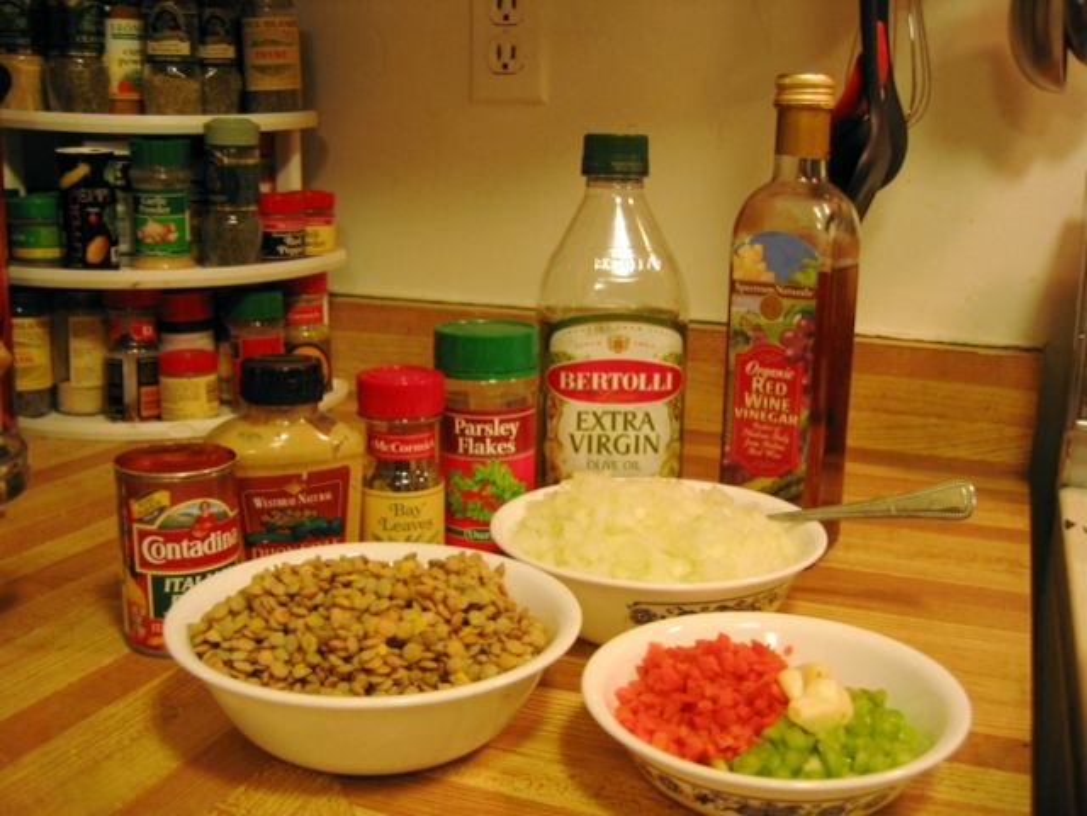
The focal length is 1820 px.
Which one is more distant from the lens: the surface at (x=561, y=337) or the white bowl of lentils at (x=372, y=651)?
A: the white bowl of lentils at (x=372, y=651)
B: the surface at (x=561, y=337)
B: the surface at (x=561, y=337)
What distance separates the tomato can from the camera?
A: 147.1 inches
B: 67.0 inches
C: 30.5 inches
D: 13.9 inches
C: 30.5 inches
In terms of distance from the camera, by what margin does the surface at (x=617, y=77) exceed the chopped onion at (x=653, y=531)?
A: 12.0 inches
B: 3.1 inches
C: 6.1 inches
A: 12.0 inches
